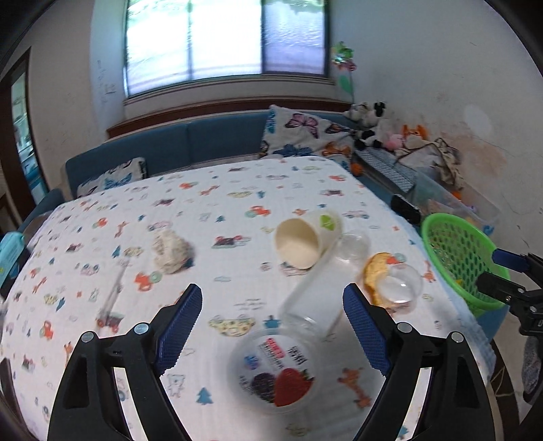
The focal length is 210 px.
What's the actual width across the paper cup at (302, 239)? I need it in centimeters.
5.8 centimeters.

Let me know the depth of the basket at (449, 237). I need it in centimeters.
38.4 centimeters.

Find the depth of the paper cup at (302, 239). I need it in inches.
11.1 inches.

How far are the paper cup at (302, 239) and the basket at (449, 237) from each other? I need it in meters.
0.422 meters.

